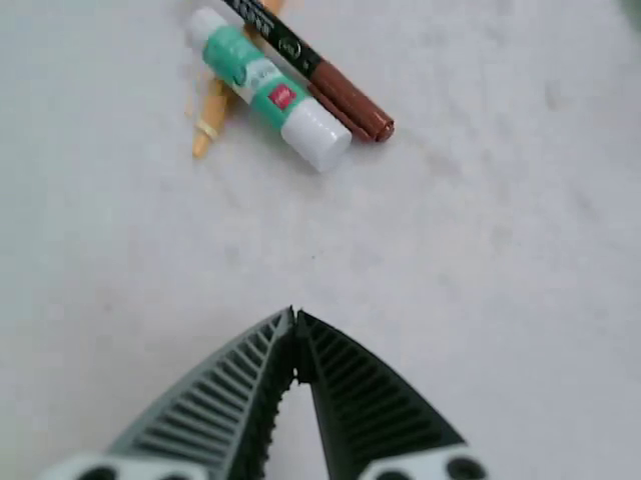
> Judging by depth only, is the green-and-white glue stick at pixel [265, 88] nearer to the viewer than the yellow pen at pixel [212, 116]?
yes
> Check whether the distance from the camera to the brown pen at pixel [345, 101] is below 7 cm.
no
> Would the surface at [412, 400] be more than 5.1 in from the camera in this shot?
no
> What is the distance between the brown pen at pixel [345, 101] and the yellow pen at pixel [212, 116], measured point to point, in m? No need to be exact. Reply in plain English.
The straight-line distance between the brown pen at pixel [345, 101] and the yellow pen at pixel [212, 116] is 0.06 m.
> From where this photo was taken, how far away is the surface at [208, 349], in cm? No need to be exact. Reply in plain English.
The surface at [208, 349] is at a depth of 18 cm.
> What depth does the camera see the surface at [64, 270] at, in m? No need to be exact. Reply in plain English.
The camera sees the surface at [64, 270] at a depth of 0.21 m.
